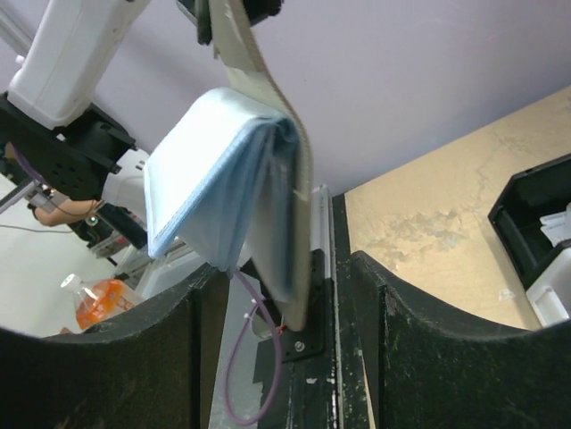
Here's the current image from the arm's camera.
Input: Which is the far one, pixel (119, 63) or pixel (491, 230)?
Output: Pixel (119, 63)
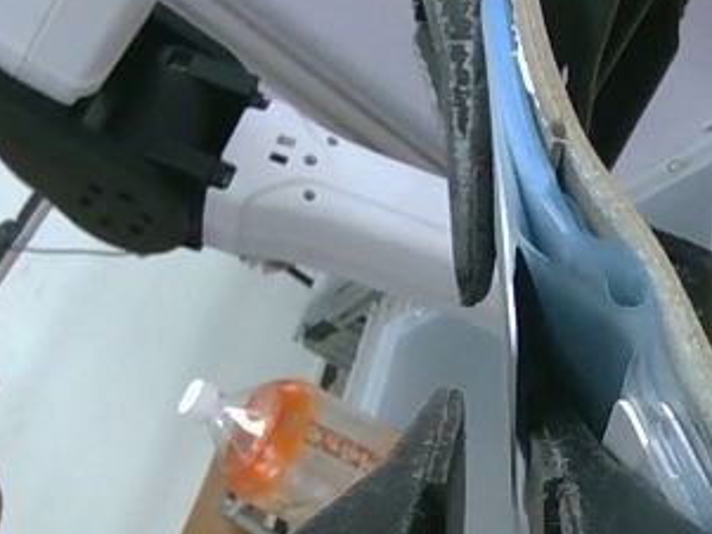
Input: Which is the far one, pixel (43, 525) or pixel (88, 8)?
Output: Pixel (43, 525)
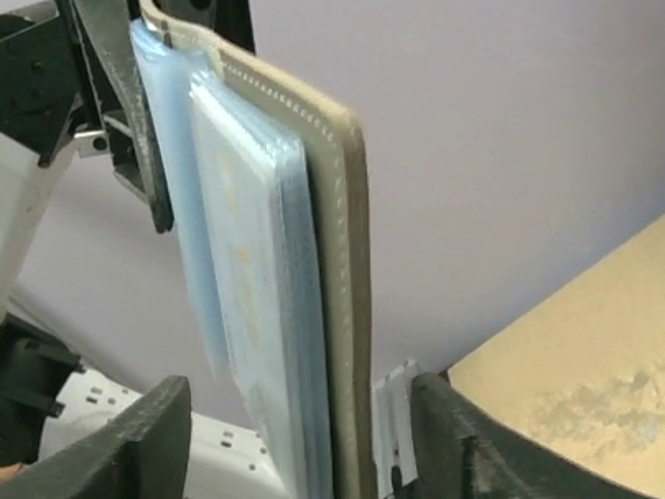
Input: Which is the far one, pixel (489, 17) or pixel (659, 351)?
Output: Pixel (489, 17)
